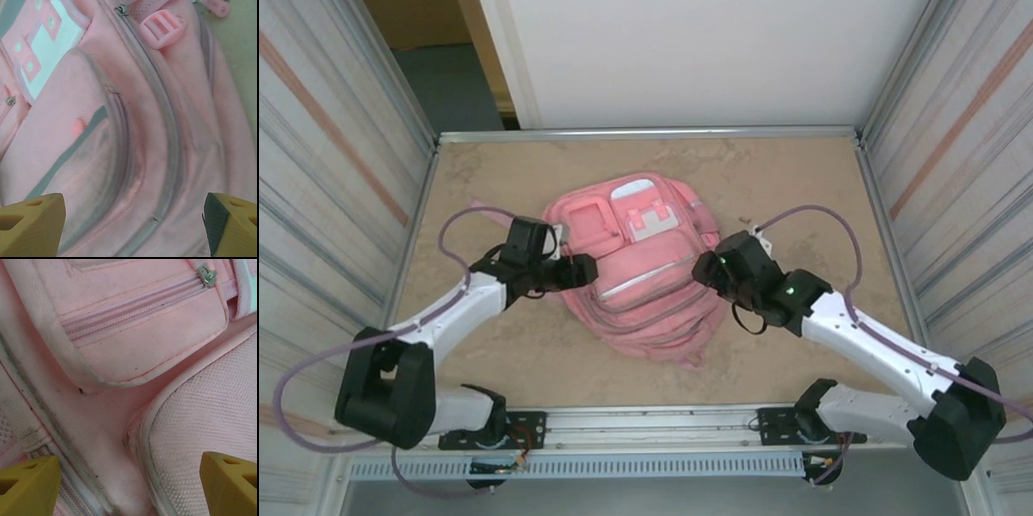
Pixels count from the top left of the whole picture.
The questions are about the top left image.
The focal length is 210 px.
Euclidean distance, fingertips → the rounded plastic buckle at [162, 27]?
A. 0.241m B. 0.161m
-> B
